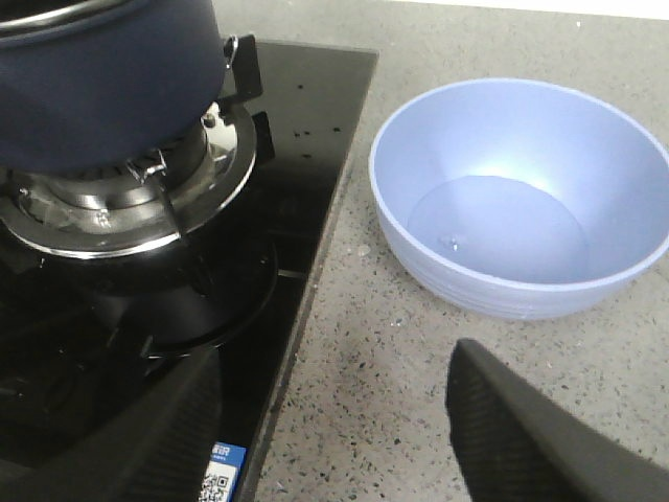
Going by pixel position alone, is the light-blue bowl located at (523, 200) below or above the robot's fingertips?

above

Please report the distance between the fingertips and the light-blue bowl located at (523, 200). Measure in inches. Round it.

10 inches

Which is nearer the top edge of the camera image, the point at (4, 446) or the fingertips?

the fingertips

